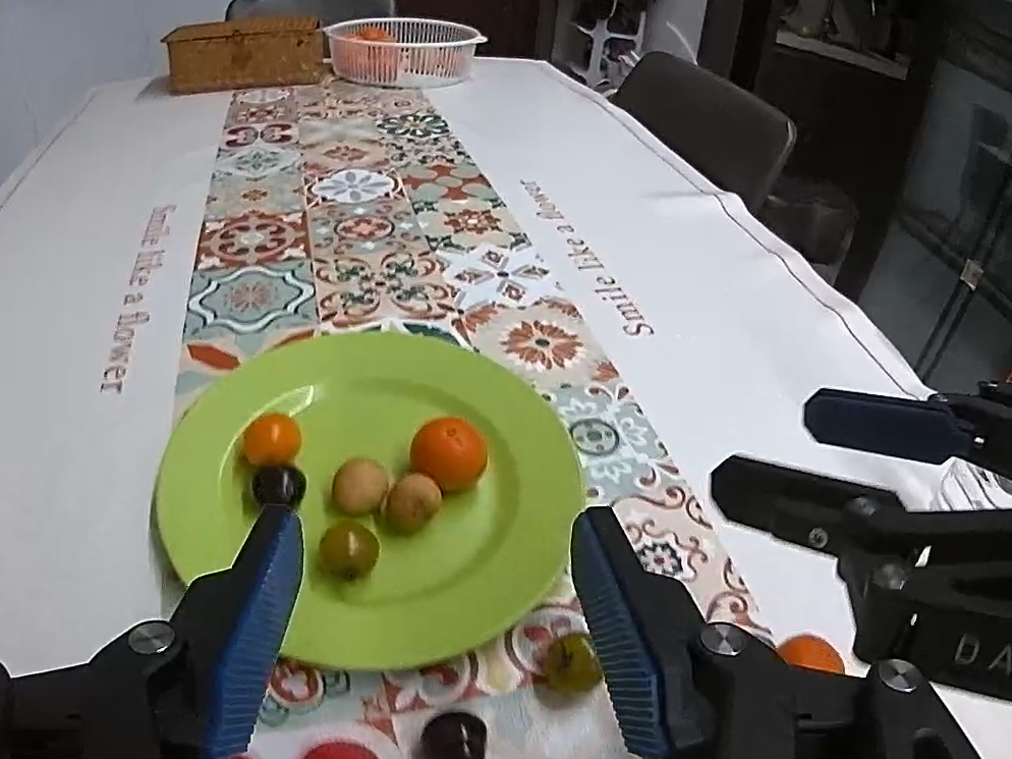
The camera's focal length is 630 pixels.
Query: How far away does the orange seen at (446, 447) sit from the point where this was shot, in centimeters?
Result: 30.8 cm
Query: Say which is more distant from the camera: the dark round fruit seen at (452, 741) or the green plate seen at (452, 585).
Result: The green plate
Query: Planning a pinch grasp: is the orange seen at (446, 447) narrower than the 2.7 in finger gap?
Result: Yes
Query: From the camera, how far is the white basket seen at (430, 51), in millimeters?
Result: 864 mm
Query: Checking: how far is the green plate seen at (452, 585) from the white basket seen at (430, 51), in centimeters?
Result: 81.9 cm
